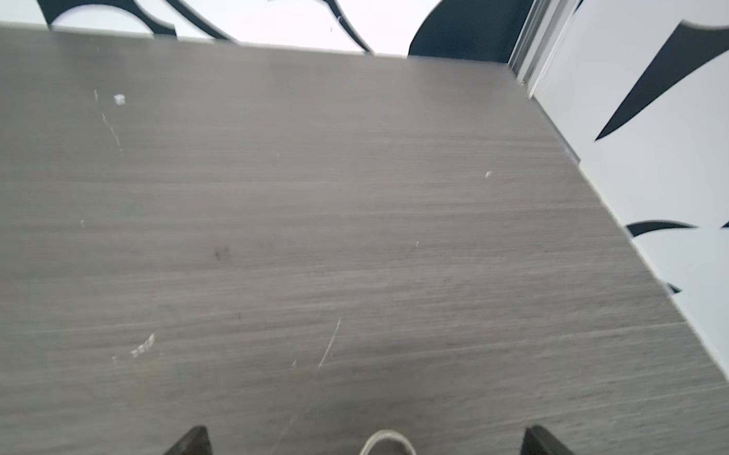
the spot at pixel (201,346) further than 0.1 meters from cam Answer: yes
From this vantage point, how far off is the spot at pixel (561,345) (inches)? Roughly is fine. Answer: 8 inches
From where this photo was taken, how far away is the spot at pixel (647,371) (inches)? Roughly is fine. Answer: 8 inches
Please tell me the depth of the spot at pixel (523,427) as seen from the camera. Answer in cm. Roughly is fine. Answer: 17 centimeters
